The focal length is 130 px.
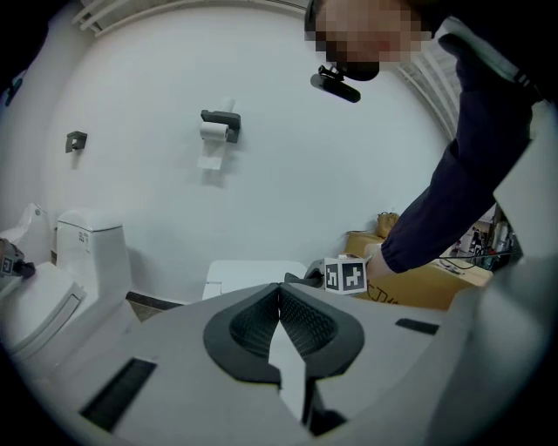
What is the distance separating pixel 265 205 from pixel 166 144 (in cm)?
56.3

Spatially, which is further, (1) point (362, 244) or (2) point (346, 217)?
(2) point (346, 217)

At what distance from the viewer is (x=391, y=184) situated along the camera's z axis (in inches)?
30.56

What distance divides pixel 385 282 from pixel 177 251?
99.8cm

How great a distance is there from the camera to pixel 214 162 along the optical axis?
486 millimetres

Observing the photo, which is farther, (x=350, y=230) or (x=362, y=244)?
(x=350, y=230)

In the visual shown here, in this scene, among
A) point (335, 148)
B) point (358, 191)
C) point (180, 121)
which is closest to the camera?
point (180, 121)

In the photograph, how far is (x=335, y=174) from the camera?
2.175ft

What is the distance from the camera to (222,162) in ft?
1.758

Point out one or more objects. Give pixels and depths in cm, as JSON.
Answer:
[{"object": "toilet tank", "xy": [254, 273], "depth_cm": 46.2}, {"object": "paper-roll holder", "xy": [233, 121], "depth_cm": 45.5}]

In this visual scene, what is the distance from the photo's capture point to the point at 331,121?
1.947 feet

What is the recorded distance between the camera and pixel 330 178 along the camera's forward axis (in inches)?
26.06

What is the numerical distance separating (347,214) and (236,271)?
667mm

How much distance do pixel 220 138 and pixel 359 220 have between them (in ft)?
2.872

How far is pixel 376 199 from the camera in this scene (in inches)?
30.11

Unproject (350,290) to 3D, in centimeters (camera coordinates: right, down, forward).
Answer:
(13.6, 12.9, 21.3)

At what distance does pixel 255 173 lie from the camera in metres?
0.578

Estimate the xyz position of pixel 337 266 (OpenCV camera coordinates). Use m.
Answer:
(0.111, 0.084, 0.227)
